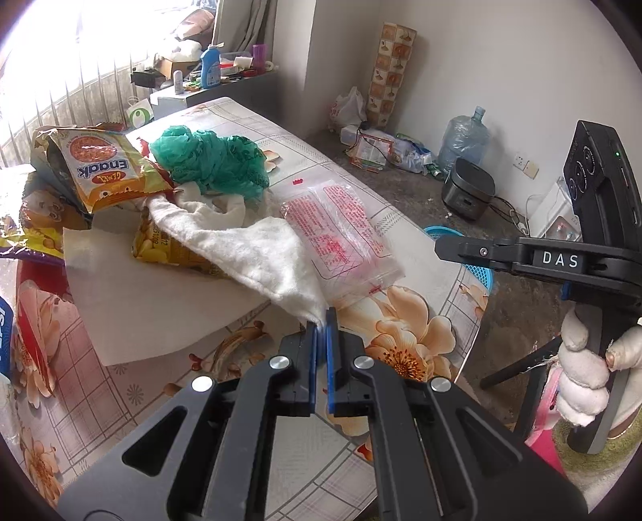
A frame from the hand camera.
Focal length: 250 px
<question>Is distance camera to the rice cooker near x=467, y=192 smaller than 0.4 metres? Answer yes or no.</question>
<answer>No.</answer>
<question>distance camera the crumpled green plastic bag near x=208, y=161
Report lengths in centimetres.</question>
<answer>17.4 centimetres from the camera.</answer>
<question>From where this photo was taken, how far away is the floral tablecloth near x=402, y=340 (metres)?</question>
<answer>The floral tablecloth near x=402, y=340 sits about 0.159 metres away.</answer>
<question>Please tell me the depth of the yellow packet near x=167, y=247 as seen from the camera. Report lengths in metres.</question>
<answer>It's roughly 0.126 metres from the lens.</answer>
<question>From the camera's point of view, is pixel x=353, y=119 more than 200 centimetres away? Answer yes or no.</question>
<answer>No.</answer>
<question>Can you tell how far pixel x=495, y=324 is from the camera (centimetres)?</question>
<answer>Looks like 71.5 centimetres.</answer>
